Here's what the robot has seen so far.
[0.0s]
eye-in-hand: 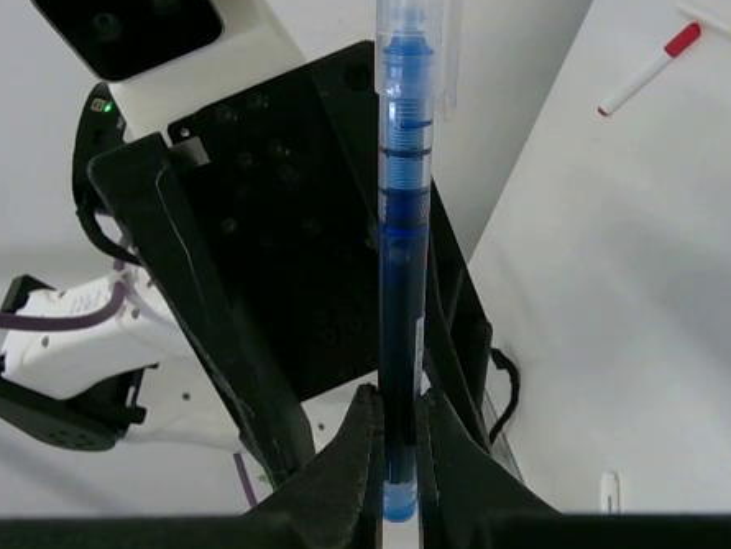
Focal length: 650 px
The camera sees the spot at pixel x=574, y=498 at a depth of 520 millimeters.
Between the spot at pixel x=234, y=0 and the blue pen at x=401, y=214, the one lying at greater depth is the spot at pixel x=234, y=0.
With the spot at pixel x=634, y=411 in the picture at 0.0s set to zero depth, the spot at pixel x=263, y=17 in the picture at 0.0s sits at -272 millimeters.
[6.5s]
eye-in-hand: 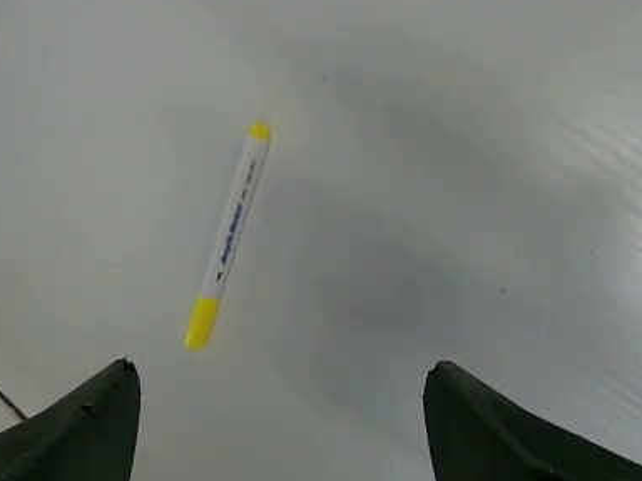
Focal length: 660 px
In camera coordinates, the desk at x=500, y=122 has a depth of 288 millimeters.
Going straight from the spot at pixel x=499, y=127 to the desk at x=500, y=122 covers 2 millimeters.
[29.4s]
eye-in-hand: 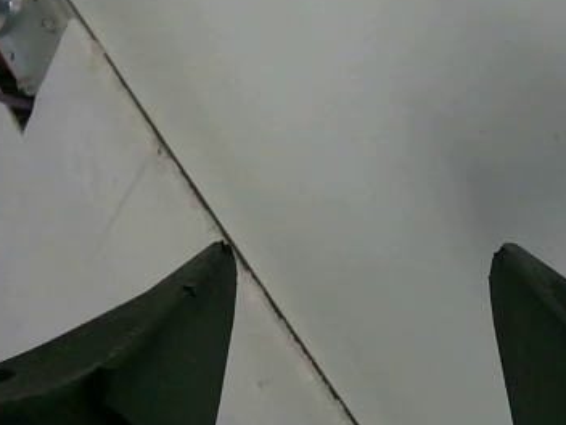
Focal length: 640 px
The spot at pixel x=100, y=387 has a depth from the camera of 79 millimeters.
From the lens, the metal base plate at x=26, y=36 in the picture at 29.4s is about 507 millimeters away.
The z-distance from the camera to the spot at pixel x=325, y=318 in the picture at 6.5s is 322 millimeters.
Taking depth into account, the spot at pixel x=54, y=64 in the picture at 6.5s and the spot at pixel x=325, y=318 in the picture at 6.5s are 215 millimeters apart.
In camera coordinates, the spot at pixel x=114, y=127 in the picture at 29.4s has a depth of 459 millimeters.
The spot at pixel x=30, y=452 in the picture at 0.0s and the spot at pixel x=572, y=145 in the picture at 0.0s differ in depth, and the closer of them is the spot at pixel x=572, y=145 in the picture at 0.0s.
